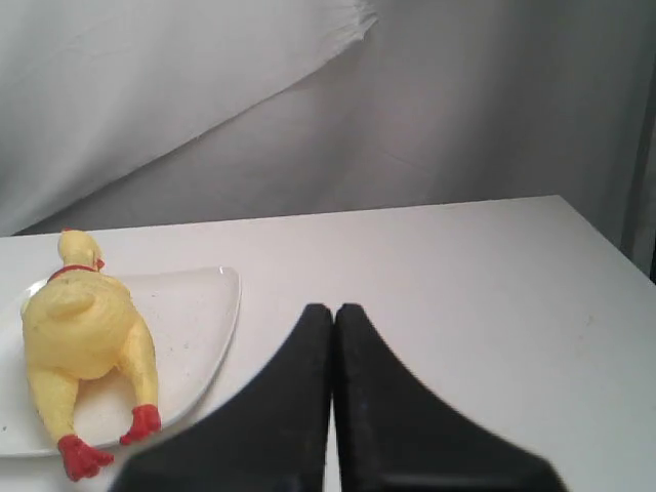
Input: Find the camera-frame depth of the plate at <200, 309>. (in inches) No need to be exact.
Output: 20 in
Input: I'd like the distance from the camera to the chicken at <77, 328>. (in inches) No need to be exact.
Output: 14 in
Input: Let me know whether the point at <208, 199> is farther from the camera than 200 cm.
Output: No
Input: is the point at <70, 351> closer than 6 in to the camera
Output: No
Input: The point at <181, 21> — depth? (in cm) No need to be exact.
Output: 79 cm
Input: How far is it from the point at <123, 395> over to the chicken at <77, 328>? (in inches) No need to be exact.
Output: 3 in
